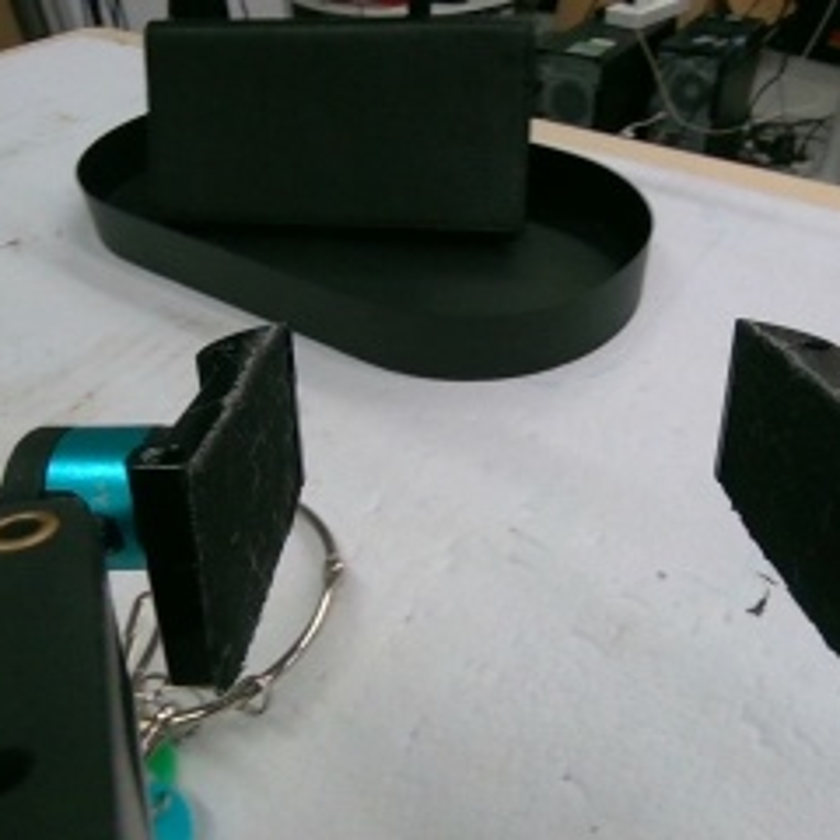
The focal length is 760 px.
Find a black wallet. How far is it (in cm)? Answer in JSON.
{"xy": [334, 124], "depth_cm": 35.3}
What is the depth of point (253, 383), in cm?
9.2
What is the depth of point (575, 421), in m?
0.267
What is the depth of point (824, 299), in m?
0.322
